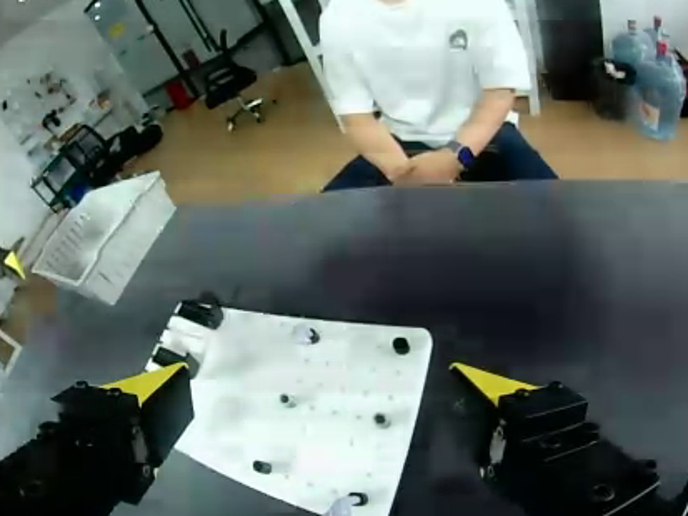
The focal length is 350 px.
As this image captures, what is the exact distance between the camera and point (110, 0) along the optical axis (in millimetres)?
2824

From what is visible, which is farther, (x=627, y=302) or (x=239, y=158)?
(x=239, y=158)

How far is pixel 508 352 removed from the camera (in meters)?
0.241

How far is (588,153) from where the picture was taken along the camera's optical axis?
1326 mm

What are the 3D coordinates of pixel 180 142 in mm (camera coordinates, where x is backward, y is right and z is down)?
(-3261, -1694, -1204)

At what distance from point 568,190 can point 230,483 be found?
0.424 m

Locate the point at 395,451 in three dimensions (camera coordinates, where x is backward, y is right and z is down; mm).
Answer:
(-218, 37, 135)

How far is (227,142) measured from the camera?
108.11 inches

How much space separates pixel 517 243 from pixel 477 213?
57mm

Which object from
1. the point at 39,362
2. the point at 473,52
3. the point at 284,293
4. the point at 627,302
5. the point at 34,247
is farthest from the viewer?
the point at 34,247

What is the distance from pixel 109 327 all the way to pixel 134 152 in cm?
384.6

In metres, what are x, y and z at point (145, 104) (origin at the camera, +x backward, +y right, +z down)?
(-4.170, -2.852, -2.224)

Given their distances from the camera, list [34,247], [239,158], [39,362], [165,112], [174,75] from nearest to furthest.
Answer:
[39,362]
[239,158]
[34,247]
[174,75]
[165,112]

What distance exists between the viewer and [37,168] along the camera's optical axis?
9.262 ft

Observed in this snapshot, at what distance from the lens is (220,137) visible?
2895 millimetres

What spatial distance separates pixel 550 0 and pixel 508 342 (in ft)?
6.409

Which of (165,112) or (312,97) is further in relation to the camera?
(165,112)

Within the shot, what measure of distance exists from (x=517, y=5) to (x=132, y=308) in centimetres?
202.7

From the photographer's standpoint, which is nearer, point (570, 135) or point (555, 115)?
point (570, 135)

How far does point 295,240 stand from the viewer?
41.1 cm

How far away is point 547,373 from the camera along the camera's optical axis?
21.7 centimetres

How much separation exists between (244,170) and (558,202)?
2231mm

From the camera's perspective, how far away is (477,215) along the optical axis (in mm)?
336
